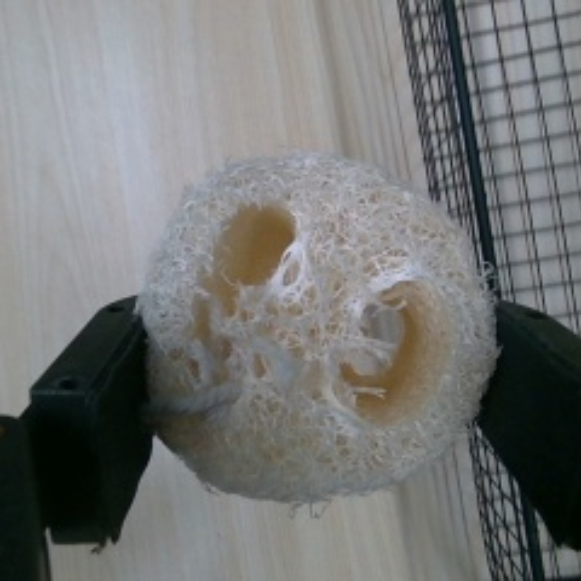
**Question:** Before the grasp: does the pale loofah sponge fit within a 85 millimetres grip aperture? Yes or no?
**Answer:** yes

